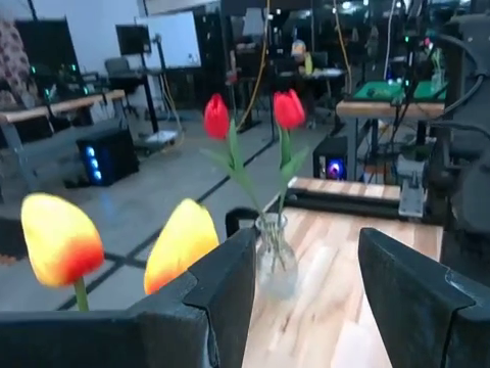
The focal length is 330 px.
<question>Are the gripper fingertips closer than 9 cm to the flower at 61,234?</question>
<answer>no</answer>
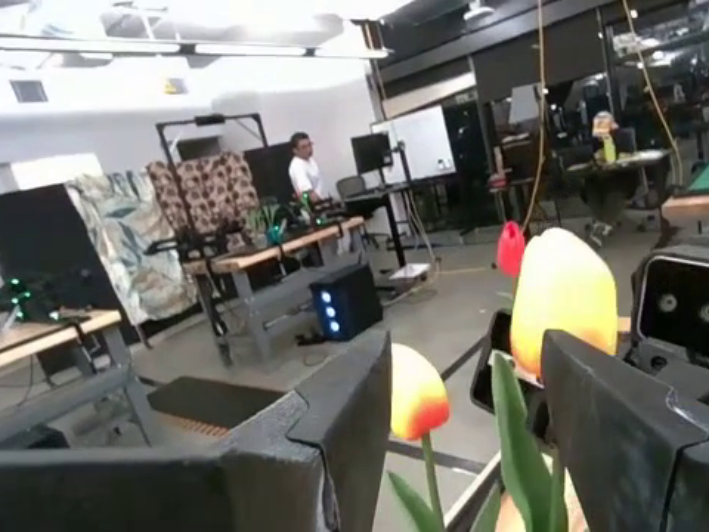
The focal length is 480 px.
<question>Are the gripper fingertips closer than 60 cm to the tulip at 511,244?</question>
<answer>yes</answer>
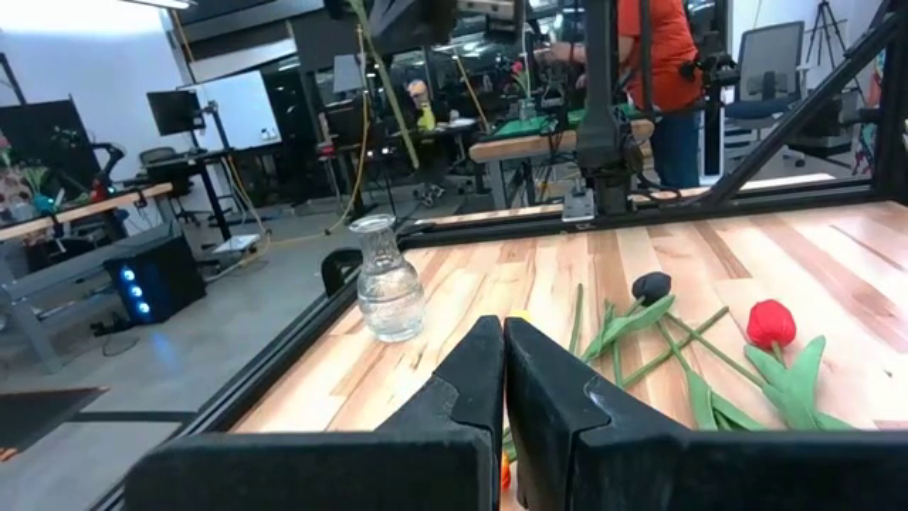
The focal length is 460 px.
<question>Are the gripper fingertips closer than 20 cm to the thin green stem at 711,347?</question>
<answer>no</answer>
